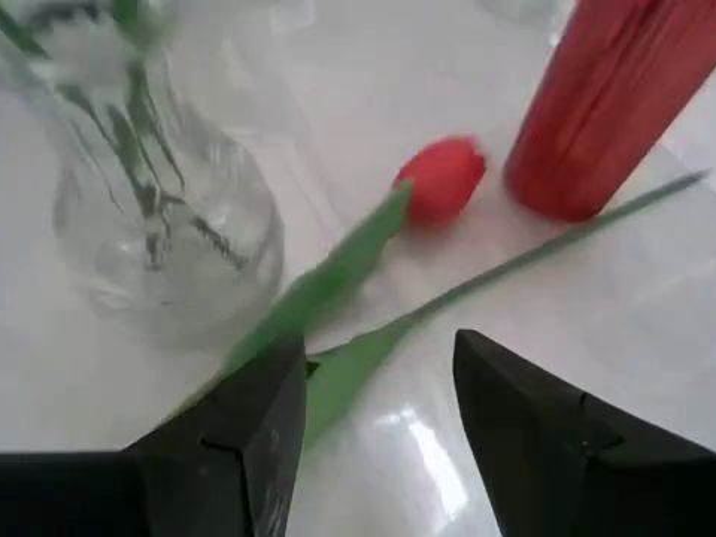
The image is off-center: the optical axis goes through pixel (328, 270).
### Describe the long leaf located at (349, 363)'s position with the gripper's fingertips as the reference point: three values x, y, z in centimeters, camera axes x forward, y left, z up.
(8.9, 0.5, -1.9)

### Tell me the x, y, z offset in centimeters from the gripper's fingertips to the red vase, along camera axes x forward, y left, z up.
(5.1, -9.2, 9.2)

